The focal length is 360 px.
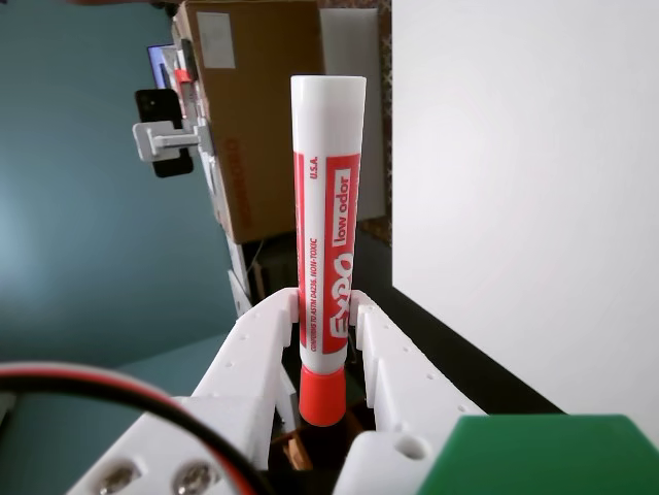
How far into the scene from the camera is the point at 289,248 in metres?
3.356

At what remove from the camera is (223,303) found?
4040 mm

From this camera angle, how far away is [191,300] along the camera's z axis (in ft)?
12.630

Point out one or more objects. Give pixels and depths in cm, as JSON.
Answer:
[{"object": "brown cardboard box", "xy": [263, 114], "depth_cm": 73.2}, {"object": "red marker", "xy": [327, 237], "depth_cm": 12.7}]

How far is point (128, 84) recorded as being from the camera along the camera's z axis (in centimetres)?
287.9

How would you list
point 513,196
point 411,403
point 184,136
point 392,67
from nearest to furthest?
1. point 411,403
2. point 513,196
3. point 392,67
4. point 184,136

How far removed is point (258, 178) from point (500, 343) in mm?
564

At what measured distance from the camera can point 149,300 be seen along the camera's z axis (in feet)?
11.977

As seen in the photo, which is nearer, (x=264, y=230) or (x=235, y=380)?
(x=235, y=380)

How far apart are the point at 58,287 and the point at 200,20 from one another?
349.3 centimetres

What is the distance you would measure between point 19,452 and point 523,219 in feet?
14.097

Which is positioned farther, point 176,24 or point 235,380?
point 176,24

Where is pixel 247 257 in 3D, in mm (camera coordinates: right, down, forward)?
(-783, 51, 3498)

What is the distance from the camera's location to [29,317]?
323.3 cm

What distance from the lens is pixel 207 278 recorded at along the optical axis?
12.583 ft

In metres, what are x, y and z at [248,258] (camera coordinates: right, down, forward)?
(-0.774, 0.061, 3.502)

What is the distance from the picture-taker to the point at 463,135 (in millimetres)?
409

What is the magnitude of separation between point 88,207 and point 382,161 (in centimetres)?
315.8
